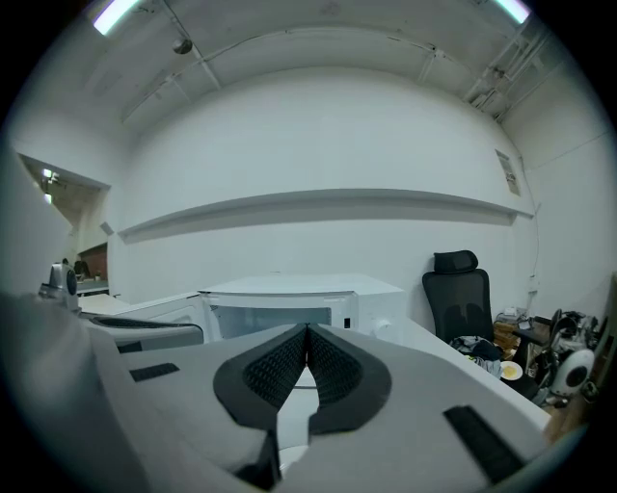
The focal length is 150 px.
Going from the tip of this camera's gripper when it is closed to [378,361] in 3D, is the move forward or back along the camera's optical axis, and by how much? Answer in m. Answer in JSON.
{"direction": "back", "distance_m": 0.055}

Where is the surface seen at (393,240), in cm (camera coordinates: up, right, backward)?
(6.9, 57.8, -91.4)

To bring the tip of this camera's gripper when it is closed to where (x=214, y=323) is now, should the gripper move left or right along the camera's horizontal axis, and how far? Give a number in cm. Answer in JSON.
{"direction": "left", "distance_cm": 22.2}

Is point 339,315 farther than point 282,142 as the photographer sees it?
No

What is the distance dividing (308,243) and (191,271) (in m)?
1.004

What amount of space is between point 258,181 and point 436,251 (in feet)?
4.400

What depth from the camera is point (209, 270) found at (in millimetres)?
1005

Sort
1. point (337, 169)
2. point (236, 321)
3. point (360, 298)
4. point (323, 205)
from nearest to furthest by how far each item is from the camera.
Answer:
point (360, 298) < point (236, 321) < point (337, 169) < point (323, 205)

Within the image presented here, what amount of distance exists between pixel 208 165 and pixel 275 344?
4.284 feet

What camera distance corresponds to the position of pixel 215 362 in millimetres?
45

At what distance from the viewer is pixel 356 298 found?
0.806 ft

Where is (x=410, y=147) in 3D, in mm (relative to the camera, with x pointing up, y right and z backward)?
(730, 717, -785)

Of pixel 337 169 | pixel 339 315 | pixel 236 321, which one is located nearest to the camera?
pixel 339 315

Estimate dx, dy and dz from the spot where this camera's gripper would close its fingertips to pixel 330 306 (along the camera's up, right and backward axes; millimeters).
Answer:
(-56, 47, -163)

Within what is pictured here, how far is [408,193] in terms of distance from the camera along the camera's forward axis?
2.679ft

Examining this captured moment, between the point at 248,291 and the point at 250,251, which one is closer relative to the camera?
the point at 248,291

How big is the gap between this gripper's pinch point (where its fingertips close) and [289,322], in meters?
0.481

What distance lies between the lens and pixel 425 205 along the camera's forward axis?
90.3 cm

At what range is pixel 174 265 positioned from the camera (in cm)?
103.3

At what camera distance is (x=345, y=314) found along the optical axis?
267 mm

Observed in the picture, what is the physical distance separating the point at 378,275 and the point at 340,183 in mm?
640

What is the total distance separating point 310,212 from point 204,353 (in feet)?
3.174

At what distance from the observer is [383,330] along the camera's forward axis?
21.6 centimetres

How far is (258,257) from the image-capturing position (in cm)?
98.0

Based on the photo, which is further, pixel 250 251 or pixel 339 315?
pixel 250 251

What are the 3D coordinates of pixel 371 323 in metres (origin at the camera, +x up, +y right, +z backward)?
(-0.129, 0.110, -0.231)

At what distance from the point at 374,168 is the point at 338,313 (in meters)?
0.903
